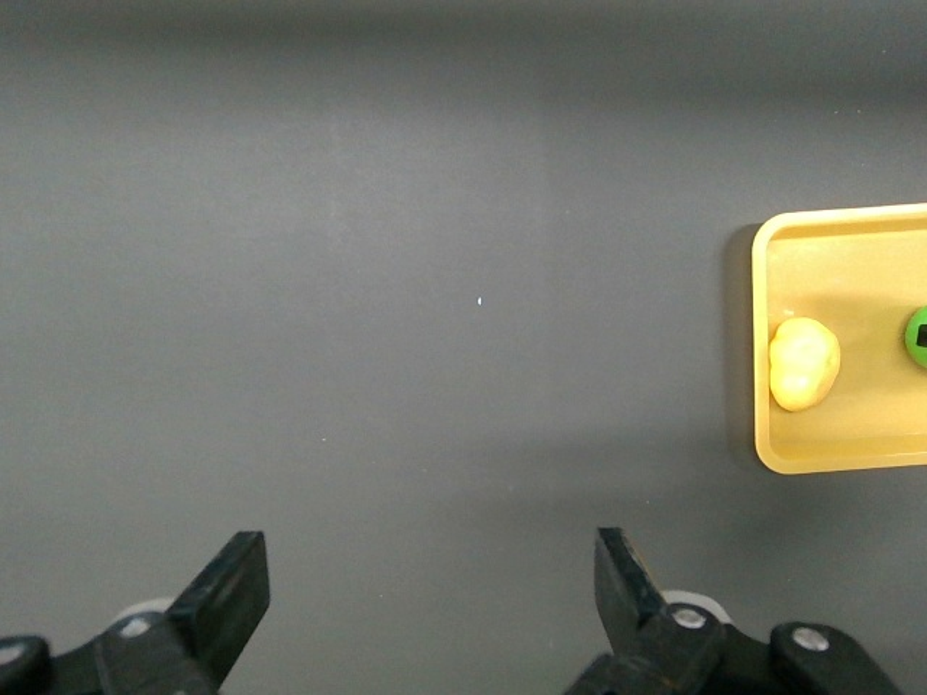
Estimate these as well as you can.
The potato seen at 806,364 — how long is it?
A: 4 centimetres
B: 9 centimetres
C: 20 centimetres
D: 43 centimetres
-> B: 9 centimetres
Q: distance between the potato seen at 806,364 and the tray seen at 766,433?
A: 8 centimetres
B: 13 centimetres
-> A: 8 centimetres
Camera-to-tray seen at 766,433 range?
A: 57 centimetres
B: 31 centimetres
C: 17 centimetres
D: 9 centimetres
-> A: 57 centimetres
